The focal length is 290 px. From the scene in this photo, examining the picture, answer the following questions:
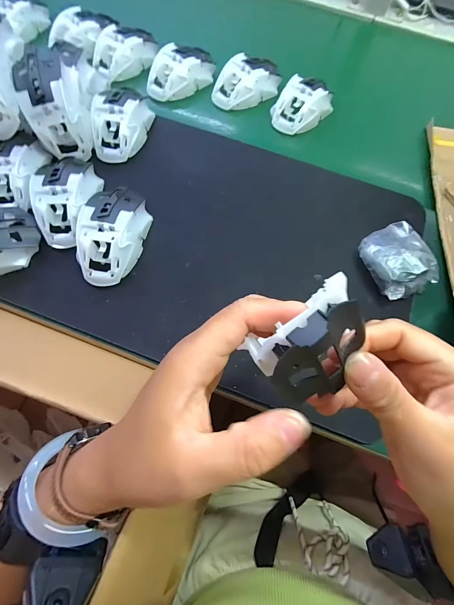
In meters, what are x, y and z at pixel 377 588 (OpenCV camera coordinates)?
(0.157, 0.299, 0.304)

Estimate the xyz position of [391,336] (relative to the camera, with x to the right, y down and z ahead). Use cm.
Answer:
(8.9, 1.8, 15.8)

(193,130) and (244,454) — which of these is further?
(193,130)

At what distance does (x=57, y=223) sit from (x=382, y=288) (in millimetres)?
360

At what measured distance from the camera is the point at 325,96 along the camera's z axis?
40.7 cm

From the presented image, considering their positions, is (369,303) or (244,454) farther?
(369,303)

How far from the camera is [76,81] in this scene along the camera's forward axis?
33.3 cm

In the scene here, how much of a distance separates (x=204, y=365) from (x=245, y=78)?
443 millimetres

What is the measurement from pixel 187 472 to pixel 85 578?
4.09 inches

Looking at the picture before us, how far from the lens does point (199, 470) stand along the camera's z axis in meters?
0.117

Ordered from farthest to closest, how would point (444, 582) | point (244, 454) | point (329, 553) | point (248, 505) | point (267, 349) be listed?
point (248, 505), point (329, 553), point (444, 582), point (267, 349), point (244, 454)

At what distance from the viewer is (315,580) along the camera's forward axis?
290mm

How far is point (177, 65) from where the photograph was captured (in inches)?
16.11

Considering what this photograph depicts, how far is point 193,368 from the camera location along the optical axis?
0.133m

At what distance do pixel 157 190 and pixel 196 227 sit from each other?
64 mm

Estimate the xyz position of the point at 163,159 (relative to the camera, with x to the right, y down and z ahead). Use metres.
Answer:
(-0.081, -0.183, 0.372)

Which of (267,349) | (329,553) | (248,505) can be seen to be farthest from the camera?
(248,505)

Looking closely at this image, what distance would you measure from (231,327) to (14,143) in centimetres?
36.9

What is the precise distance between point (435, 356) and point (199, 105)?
1.447 ft

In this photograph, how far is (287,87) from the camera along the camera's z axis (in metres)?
0.404

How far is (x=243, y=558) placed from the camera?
321mm

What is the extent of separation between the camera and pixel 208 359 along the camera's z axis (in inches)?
5.33

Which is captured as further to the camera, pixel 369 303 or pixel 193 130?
pixel 193 130
